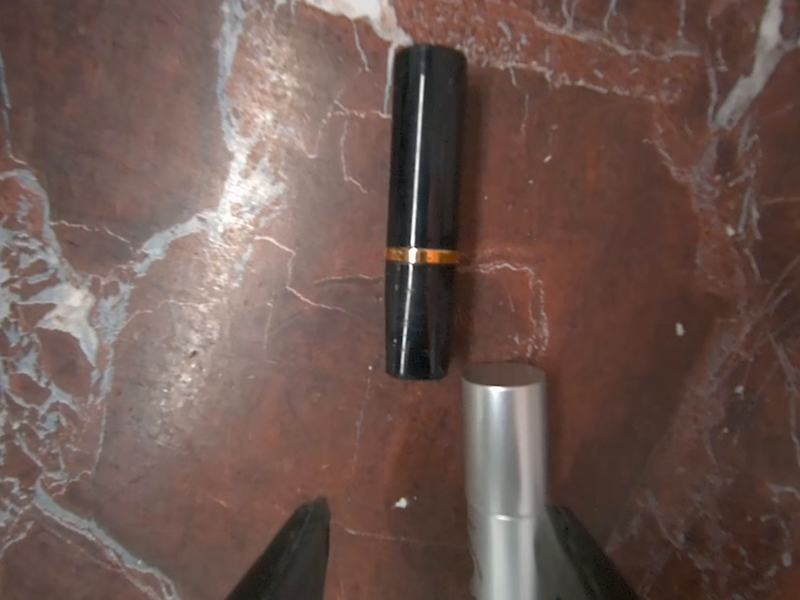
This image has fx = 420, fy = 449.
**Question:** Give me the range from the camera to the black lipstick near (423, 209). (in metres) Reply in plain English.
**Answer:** From the lens, the black lipstick near (423, 209) is about 0.106 metres away.

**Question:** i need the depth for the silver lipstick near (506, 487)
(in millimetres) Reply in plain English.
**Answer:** The silver lipstick near (506, 487) has a depth from the camera of 109 millimetres.

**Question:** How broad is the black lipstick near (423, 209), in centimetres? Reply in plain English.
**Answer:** The real-world width of the black lipstick near (423, 209) is close to 1.8 centimetres.

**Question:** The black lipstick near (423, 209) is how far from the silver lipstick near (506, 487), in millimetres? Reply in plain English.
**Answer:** The real-world distance between the silver lipstick near (506, 487) and the black lipstick near (423, 209) is approximately 70 millimetres.

